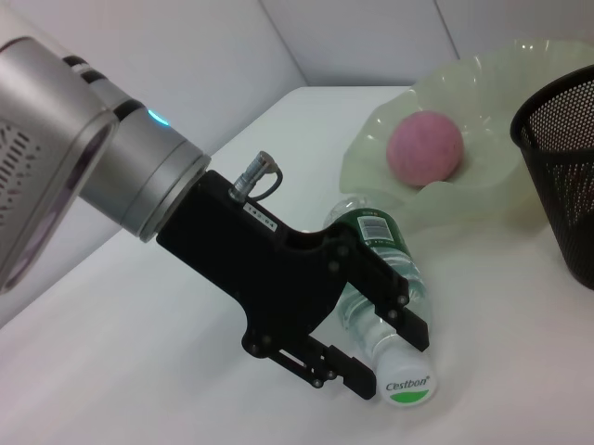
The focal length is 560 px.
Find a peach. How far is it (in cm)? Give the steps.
Pixel: (426, 147)
Opposite edges: (387, 160), (461, 136)
Span in the image = √((461 − 387)² + (160 − 136)²) = 78 px
Real span ≈ 6.6 cm
Depth = focal length × real span ÷ span in the image = 560 × 6.6 ÷ 78 = 47.4 cm
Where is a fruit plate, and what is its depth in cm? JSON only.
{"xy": [483, 93], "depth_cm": 52.6}
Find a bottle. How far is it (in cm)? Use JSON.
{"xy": [376, 236], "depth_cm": 39.1}
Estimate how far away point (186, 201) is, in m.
0.269
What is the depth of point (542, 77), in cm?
48.1
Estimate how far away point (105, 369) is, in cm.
55.8
